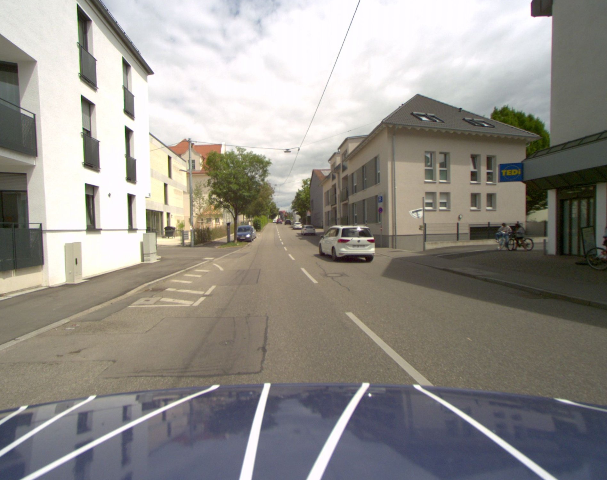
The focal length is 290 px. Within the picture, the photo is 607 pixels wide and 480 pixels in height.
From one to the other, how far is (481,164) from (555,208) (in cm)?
1298

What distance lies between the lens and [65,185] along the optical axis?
26.2 feet

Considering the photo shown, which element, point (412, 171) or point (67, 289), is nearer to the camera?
point (67, 289)

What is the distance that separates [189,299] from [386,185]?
668 inches

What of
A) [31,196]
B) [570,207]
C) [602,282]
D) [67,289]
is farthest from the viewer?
[570,207]

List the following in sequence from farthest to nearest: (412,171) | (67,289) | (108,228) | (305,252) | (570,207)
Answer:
(412,171), (305,252), (570,207), (108,228), (67,289)

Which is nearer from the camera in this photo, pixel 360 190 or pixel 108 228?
pixel 108 228

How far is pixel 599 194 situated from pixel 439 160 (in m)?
12.0

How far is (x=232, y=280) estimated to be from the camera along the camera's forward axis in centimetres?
978

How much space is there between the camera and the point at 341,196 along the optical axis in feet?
111

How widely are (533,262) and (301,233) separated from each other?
34103 millimetres

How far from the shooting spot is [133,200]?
1243 cm

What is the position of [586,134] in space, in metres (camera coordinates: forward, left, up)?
(11.18, -9.46, 3.59)

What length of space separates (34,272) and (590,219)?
57.0ft

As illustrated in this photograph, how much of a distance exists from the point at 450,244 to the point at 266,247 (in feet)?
40.9

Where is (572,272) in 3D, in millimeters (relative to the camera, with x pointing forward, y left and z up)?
(9776, -7872, -974)

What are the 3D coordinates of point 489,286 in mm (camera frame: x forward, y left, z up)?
(8878, -5094, -1305)

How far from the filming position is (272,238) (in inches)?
1419

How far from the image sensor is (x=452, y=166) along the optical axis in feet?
74.1

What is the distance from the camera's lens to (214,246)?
79.1 feet

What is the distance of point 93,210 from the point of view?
959 cm

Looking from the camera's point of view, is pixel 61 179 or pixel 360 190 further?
pixel 360 190

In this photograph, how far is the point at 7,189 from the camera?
694cm
